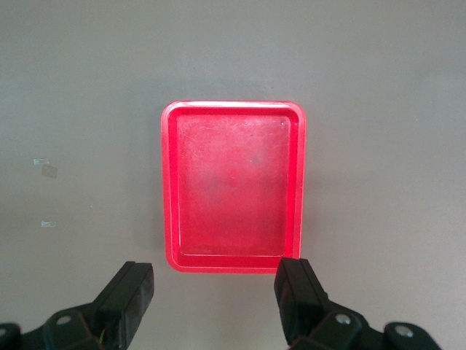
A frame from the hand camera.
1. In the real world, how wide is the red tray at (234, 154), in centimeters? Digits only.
26.1
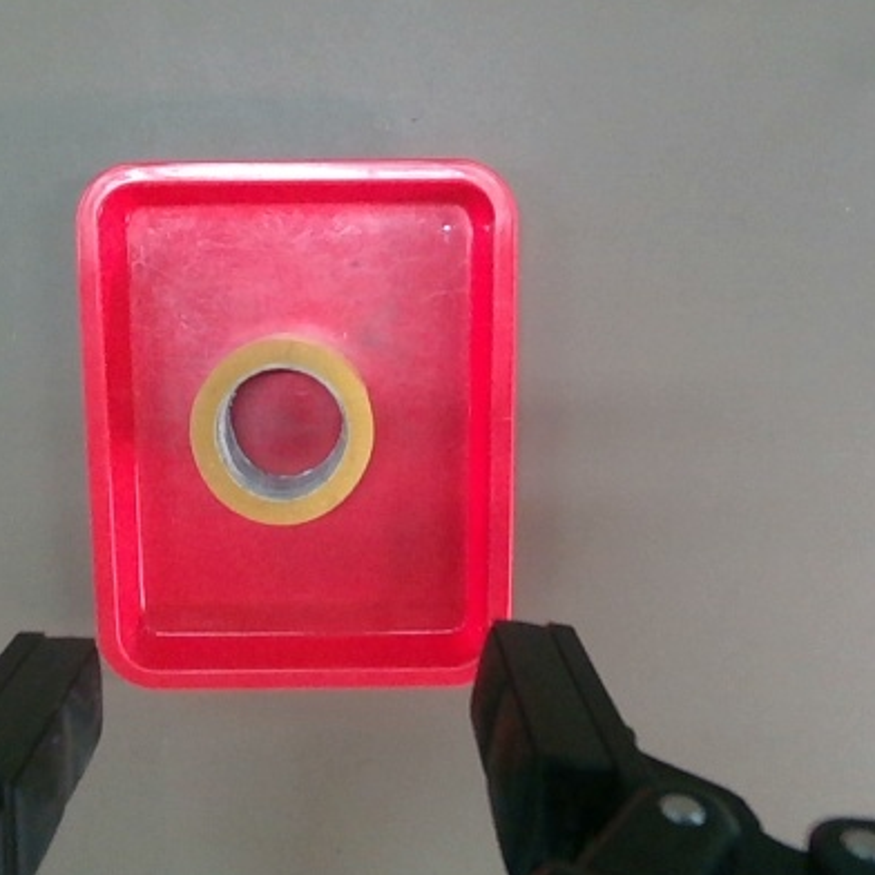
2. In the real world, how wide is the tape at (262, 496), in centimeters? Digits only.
10.9
